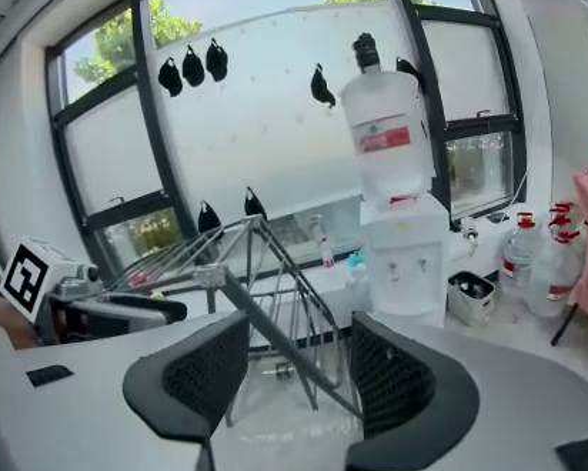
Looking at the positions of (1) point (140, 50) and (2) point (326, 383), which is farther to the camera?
(1) point (140, 50)

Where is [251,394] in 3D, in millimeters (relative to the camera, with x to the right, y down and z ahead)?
(-226, 870, 1051)

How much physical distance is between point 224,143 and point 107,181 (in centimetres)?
90.8

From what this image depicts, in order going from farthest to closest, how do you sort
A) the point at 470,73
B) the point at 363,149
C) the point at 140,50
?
1. the point at 470,73
2. the point at 140,50
3. the point at 363,149

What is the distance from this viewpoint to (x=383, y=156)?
643 millimetres

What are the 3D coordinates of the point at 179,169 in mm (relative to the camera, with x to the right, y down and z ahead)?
(-720, -402, 1217)

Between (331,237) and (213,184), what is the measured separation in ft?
2.774

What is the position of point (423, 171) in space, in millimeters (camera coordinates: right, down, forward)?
(435, -205, 642)

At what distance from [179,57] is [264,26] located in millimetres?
567

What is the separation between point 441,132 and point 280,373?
1738 mm

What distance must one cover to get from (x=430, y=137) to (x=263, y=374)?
1.779 meters

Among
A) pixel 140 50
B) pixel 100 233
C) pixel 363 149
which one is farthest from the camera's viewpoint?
pixel 100 233

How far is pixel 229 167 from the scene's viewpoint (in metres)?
1.250

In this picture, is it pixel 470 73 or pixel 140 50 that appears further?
pixel 470 73

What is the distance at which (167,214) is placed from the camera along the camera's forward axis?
4.370 ft

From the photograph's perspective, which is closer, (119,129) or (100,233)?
(119,129)

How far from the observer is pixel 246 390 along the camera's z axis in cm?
107.8

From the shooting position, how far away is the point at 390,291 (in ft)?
2.695

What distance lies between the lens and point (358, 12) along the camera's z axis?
0.911 meters

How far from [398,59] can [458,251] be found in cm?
126.8

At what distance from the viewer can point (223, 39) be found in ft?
3.157

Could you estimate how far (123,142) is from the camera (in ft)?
3.690

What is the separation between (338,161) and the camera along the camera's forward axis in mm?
1259
